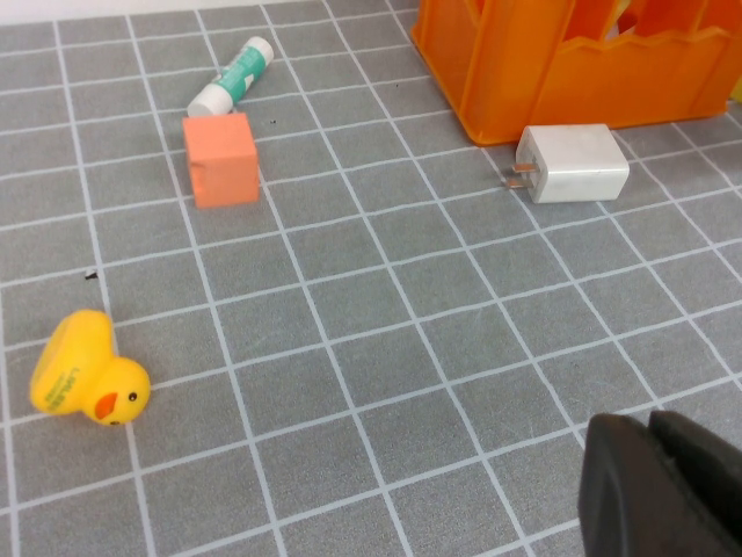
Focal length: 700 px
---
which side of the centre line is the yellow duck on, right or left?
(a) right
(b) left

(b)

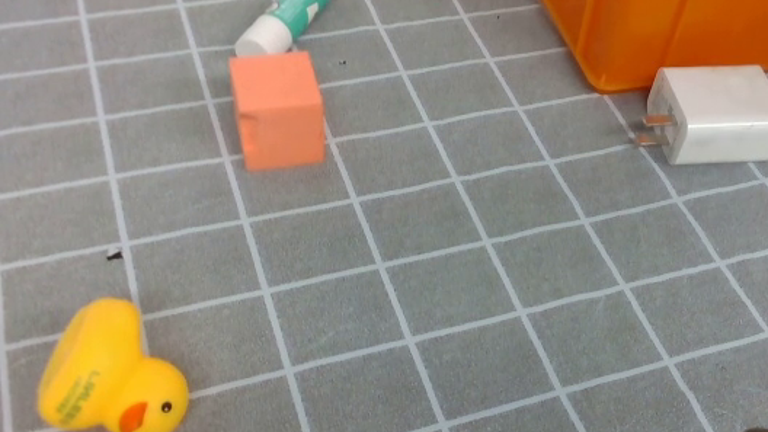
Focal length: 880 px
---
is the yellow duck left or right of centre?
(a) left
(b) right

(a)

